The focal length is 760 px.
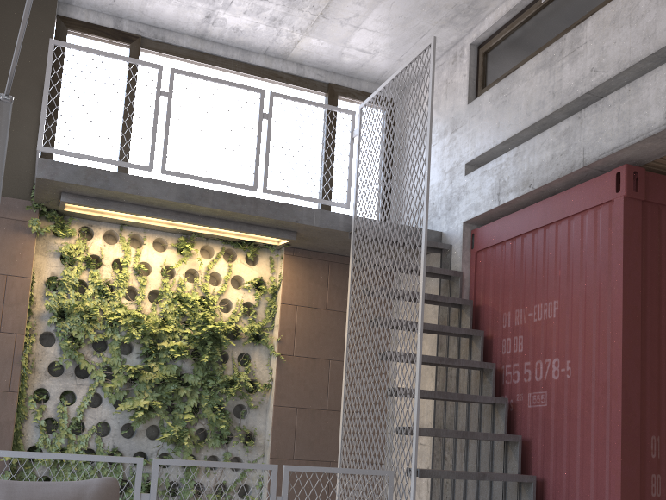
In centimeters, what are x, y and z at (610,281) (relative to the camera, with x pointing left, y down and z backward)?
(-192, 22, -527)

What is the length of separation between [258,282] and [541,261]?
296 cm

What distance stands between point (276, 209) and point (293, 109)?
1.81 metres

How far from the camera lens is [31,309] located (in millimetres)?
6656

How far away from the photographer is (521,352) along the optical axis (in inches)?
238

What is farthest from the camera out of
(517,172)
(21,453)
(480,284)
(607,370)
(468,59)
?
(468,59)

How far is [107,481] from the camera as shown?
2556 mm

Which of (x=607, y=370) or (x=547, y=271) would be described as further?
(x=547, y=271)

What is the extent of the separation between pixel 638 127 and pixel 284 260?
11.7ft

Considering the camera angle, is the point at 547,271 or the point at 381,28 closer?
the point at 547,271

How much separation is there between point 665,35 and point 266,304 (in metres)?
4.18

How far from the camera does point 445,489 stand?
21.4 feet

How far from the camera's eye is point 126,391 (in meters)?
6.83

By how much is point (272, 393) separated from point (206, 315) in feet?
3.25

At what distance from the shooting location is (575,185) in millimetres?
5953

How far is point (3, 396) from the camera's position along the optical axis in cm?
630

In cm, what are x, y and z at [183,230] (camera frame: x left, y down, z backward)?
(142, -18, -723)

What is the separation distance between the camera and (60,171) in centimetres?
607

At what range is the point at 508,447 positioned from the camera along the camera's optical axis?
5.79 metres

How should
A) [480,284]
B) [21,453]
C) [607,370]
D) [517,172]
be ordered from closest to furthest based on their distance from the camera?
[21,453], [607,370], [517,172], [480,284]

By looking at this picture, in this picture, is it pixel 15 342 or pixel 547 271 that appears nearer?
pixel 547 271

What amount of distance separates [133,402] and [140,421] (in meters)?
0.20

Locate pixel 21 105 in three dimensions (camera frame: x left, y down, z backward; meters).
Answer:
(2.80, -1.28, -6.93)
